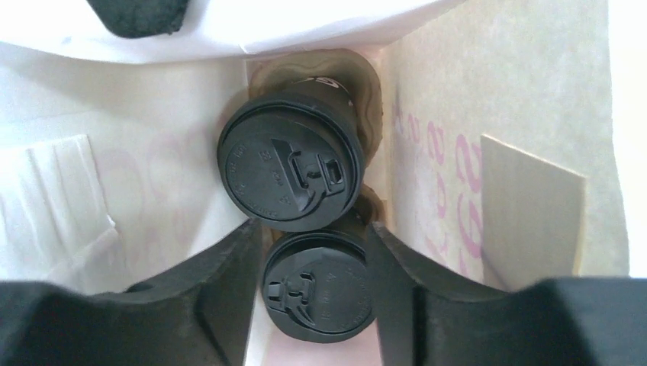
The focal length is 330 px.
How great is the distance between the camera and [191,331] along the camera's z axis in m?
0.06

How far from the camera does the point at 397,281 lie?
0.08 meters

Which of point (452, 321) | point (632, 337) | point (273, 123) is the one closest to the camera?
point (632, 337)

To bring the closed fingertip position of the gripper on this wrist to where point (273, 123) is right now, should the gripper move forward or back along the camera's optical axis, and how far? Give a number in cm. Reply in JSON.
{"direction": "forward", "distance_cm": 3.4}

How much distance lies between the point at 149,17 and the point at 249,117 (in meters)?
0.12

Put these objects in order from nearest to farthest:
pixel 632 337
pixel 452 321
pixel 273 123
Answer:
pixel 632 337
pixel 452 321
pixel 273 123

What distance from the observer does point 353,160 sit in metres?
0.20

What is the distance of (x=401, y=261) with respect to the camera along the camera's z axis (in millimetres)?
95

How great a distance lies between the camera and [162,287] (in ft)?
0.24

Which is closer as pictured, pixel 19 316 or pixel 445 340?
pixel 19 316

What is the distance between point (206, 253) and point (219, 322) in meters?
0.03

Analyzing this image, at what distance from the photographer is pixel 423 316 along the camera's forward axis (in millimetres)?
62

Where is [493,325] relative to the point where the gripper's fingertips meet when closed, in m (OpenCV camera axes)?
(0.026, 0.000, -0.106)

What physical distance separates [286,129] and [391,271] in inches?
4.58

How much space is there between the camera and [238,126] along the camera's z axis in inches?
7.34

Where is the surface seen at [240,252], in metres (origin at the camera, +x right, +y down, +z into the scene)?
(-0.025, 0.021, 0.106)

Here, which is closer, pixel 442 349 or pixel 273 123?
pixel 442 349

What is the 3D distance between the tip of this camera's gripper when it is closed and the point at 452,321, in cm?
10.1

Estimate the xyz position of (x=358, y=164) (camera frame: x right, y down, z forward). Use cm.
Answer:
(2.3, -1.4, 19.7)

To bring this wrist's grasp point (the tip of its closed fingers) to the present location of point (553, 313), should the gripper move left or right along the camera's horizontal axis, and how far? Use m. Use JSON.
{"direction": "right", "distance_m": 0.027}

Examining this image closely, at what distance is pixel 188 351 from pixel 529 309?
59mm

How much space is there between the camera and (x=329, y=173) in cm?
19.5

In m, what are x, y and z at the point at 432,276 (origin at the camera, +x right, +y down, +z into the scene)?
(0.029, 0.023, 0.083)

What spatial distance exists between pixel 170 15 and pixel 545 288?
2.89 inches

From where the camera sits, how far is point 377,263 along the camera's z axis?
0.348 feet

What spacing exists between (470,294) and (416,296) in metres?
0.01

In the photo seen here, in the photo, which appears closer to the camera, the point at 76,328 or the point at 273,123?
the point at 76,328
